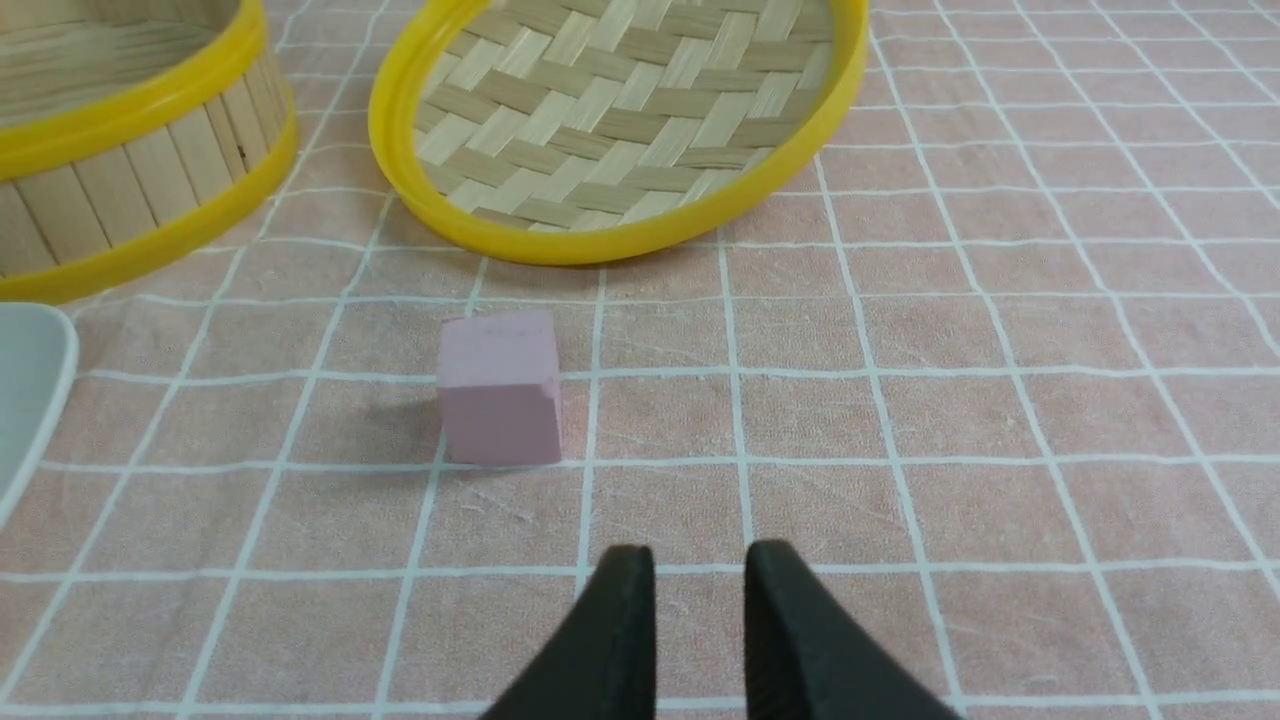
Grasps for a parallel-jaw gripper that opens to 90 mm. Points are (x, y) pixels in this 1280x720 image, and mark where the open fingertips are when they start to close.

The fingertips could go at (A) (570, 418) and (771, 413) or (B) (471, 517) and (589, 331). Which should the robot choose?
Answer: B

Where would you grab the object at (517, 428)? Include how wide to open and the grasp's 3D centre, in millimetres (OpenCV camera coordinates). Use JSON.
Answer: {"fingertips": [[417, 417], [594, 402]], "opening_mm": 56, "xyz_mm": [-49, 11, 289]}

